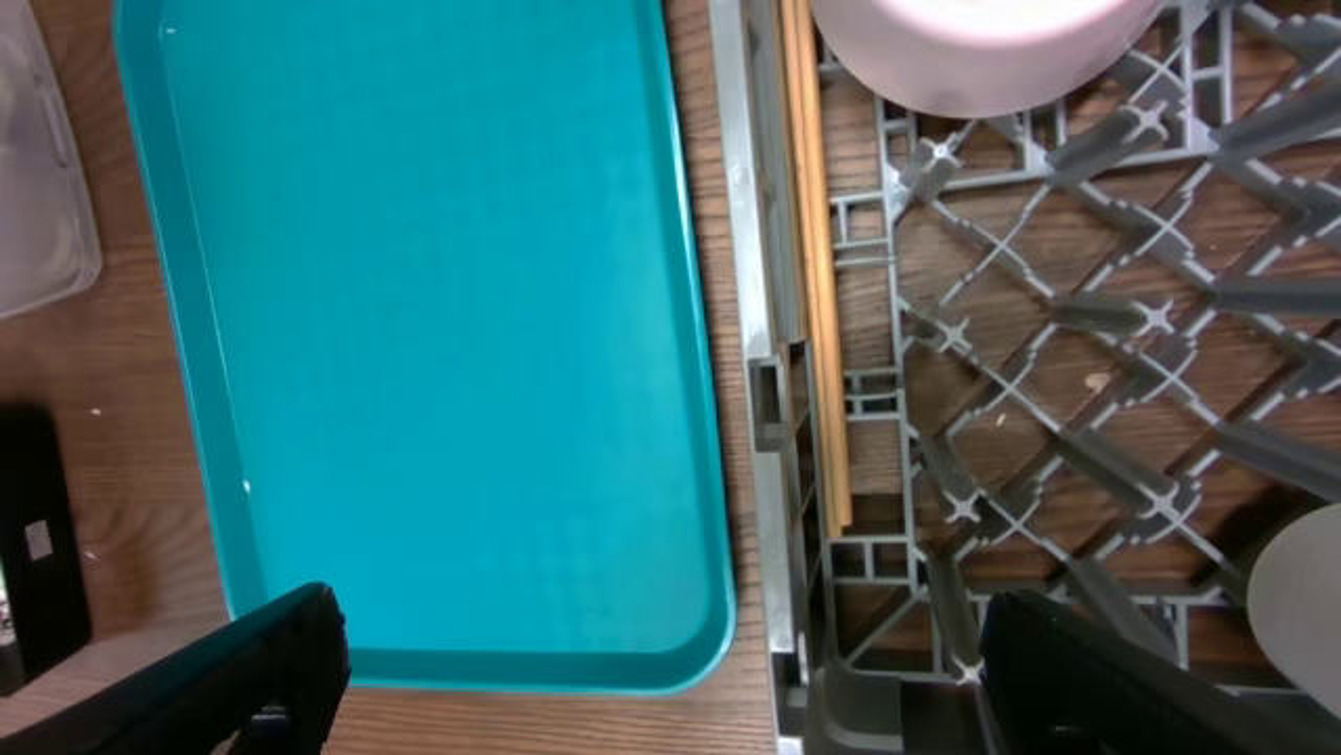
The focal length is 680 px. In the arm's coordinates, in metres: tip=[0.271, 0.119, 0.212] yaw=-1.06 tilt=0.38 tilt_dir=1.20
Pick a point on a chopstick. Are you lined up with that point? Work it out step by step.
Chopstick: pixel (841, 475)
Going straight down, the gripper lands at: (762, 435)
Gap right in the image ≈ 0.024 m
Gap up in the image ≈ -0.032 m
Image right, in the arm's axes = (cos(yaw), sin(yaw)) = (cos(-1.06), sin(-1.06)) = (0.489, -0.872)
Image up, in the arm's axes = (-sin(yaw), cos(yaw)) = (0.872, 0.489)
Move = gap right × image right + gap up × image up = 0.024 × (0.489, -0.872) + (-0.032) × (0.872, 0.489) = (-0.016, -0.037) m
New position = tip + move = (0.271, 0.119) + (-0.016, -0.037) = (0.255, 0.082) m
Length of the move = √((-0.016)² + (-0.037)²) = 0.040 m
Lined up (within 0.02 m)? 0.040 ≥ 0.02, so no
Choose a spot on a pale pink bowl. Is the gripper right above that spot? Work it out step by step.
Pale pink bowl: pixel (966, 59)
Going straight down, the gripper lands at: (762, 435)
Gap right in the image ≈ 0.055 m
Gap up in the image ≈ 0.112 m
Image right, in the arm's axes = (cos(yaw), sin(yaw)) = (cos(-1.06), sin(-1.06)) = (0.489, -0.872)
Image up, in the arm's axes = (-sin(yaw), cos(yaw)) = (0.872, 0.489)
Move = gap right × image right + gap up × image up = 0.055 × (0.489, -0.872) + 0.112 × (0.872, 0.489) = (0.125, 0.007) m
New position = tip + move = (0.271, 0.119) + (0.125, 0.007) = (0.396, 0.126) m
Length of the move = √(0.125² + 0.007²) = 0.125 m
Lined up (within 0.02 m)? 0.125 ≥ 0.02, so no
